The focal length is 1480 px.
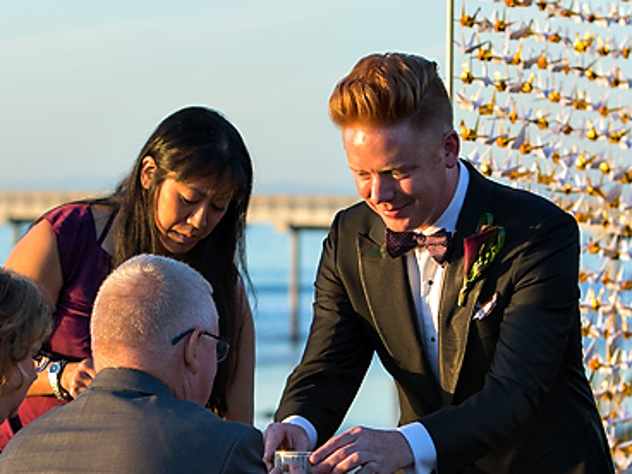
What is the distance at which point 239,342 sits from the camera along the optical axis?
13.8 feet

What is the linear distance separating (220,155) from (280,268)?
68.5 meters

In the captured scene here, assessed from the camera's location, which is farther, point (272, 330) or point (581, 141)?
point (272, 330)

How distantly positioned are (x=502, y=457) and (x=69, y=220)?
1651 millimetres

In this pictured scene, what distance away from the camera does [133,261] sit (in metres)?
2.75

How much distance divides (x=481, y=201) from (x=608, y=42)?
221 centimetres

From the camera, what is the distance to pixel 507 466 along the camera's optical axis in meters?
3.16

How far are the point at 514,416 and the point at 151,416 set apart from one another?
0.81 m

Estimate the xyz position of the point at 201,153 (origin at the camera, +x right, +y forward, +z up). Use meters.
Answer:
(-0.30, 3.87, 0.22)

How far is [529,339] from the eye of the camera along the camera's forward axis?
9.98ft

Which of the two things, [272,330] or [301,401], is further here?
[272,330]

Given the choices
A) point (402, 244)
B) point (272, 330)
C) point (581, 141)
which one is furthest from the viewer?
point (272, 330)

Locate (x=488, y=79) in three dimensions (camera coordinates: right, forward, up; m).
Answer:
(0.54, 4.67, 0.50)

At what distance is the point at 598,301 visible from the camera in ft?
16.9

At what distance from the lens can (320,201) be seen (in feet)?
148

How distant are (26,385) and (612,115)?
104 inches

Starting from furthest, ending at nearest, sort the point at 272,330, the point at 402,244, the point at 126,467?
1. the point at 272,330
2. the point at 402,244
3. the point at 126,467

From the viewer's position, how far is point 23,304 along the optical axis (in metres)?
3.31

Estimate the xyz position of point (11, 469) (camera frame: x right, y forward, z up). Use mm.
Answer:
(-546, 2657, -417)

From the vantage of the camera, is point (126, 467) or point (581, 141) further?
point (581, 141)

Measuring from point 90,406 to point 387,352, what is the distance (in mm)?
911

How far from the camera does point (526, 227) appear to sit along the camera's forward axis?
124 inches

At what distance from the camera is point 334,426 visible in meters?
3.41
